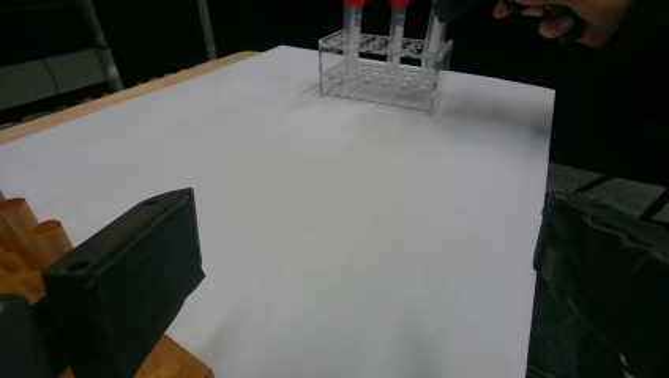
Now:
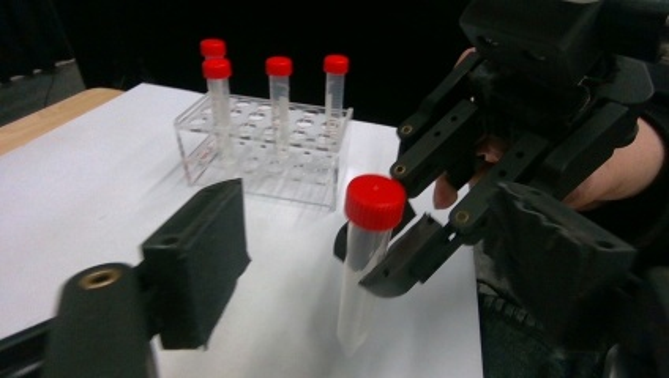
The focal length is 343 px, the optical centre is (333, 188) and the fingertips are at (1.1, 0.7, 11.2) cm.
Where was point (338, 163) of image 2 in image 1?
[437, 80]
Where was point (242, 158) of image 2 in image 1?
[364, 75]
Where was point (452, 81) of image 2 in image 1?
out of view
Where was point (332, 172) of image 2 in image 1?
[432, 86]
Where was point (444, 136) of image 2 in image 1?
out of view
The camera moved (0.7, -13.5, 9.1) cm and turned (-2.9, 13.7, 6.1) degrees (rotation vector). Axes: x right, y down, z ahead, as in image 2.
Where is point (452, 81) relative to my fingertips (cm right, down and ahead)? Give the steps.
In image 1: out of view, so can't triangulate
Estimated depth ≈ 16.7 cm
Right of the camera = (x - centre x) · depth / focal length = (452 - 333) · 16.7 / 343 = 5.8 cm
Down from the camera = (y - centre y) · depth / focal length = (81 - 188) · 16.7 / 343 = -5.2 cm
From the fingertips = (right, down, depth) - fingertips = (5.8, -5.2, 16.7) - (1.1, 0.7, 11.2) = (4.7, -5.9, 5.5) cm
Between the fingers? no
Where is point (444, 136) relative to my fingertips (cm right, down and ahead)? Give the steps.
In image 1: out of view, so can't triangulate
Estimated depth ≈ 15.5 cm
Right of the camera = (x - centre x) · depth / focal length = (444 - 333) · 15.5 / 343 = 5.0 cm
Down from the camera = (y - centre y) · depth / focal length = (136 - 188) · 15.5 / 343 = -2.3 cm
From the fingertips = (right, down, depth) - fingertips = (5.0, -2.3, 15.5) - (1.1, 0.7, 11.2) = (3.9, -3.0, 4.3) cm
Between the fingers? no
